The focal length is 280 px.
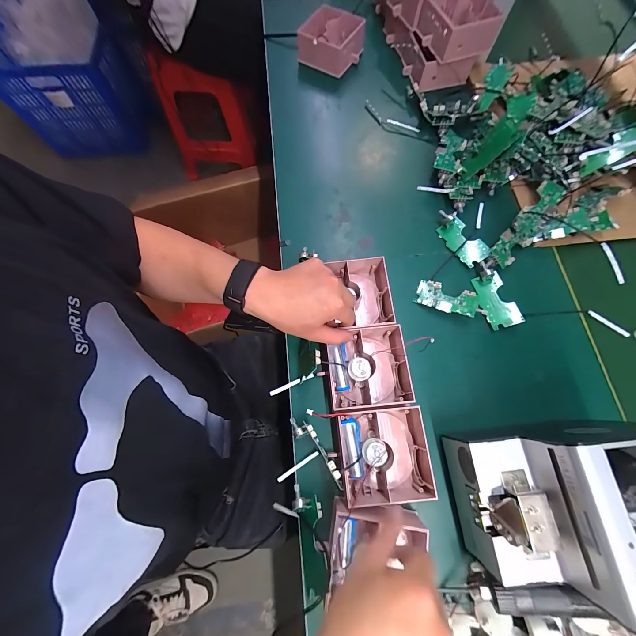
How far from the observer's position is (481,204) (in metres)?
0.46

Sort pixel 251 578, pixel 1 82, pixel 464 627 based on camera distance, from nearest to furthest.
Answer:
pixel 464 627 < pixel 251 578 < pixel 1 82

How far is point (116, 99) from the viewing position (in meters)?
1.24

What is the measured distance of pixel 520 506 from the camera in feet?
0.84

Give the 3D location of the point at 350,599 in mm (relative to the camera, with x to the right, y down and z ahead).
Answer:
(24, 210, 208)

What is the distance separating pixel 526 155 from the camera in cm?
43.8

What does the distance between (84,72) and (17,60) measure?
26.3 cm

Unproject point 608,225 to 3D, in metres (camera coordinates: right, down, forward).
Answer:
(0.442, -0.141, 0.423)

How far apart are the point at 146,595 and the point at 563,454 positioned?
118.3 cm

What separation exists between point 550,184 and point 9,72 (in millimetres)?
1873

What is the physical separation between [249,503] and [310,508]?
186mm

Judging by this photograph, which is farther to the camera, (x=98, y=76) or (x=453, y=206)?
(x=98, y=76)

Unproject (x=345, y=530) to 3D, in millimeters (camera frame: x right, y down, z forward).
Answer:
(31, 239, 313)

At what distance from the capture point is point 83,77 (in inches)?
43.95

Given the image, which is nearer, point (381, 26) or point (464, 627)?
point (464, 627)

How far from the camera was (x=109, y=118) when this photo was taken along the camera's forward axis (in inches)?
48.96

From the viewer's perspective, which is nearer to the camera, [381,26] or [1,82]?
[381,26]

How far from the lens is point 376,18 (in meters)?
0.62

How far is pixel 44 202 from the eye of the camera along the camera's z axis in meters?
0.26

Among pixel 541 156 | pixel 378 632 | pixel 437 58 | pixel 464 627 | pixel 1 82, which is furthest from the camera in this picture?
pixel 1 82

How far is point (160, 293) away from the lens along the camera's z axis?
36.8cm

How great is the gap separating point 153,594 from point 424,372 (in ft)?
3.53

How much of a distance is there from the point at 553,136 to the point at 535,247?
0.17 metres
